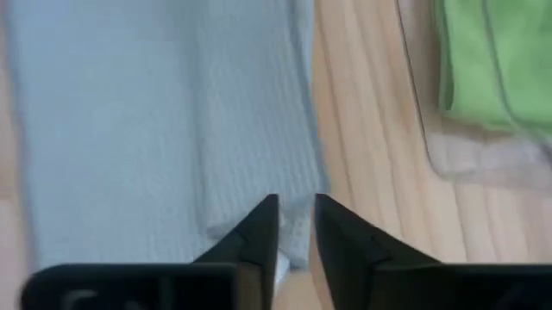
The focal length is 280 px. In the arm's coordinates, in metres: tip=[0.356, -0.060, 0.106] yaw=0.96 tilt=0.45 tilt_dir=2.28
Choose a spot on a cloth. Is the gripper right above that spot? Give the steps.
Cloth: at (164, 108)
Spot straight below the gripper: (270, 191)
Offset right in the picture: about -0.084 m
Offset up in the picture: about 0.064 m
Picture right, in the arm's axes = (cos(yaw), sin(yaw)) = (cos(0.96), sin(0.96)) = (0.574, 0.819)
Picture up, in the arm's axes = (-sin(yaw), cos(yaw)) = (-0.819, 0.574)
Move = offset right * picture right + offset up * picture up = -0.084 * (0.574, 0.819) + 0.064 * (-0.819, 0.574) = (-0.101, -0.032) m
Target = tip + move = (0.356, -0.060) + (-0.101, -0.032) = (0.255, -0.092) m
Length of the move = sqrt((-0.101)^2 + (-0.032)^2) = 0.106 m
Lined up (within 0.02 m)? 0.106 >= 0.02, so no
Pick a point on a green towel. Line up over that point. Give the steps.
Green towel: at (520, 17)
Spot straight below the gripper: (270, 191)
Offset right in the picture: about 0.198 m
Offset up in the picture: about 0.140 m
Picture right, in the arm's axes = (cos(yaw), sin(yaw)) = (cos(0.96), sin(0.96)) = (0.574, 0.819)
Picture up, in the arm's axes = (-sin(yaw), cos(yaw)) = (-0.819, 0.574)
Move = offset right * picture right + offset up * picture up = 0.198 * (0.574, 0.819) + 0.140 * (-0.819, 0.574) = (-0.001, 0.243) m
Target = tip + move = (0.356, -0.060) + (-0.001, 0.243) = (0.355, 0.183) m
Length of the move = sqrt((-0.001)^2 + 0.243^2) = 0.243 m
Lined up to begin with (within 0.02 m)? 0.243 >= 0.02, so no
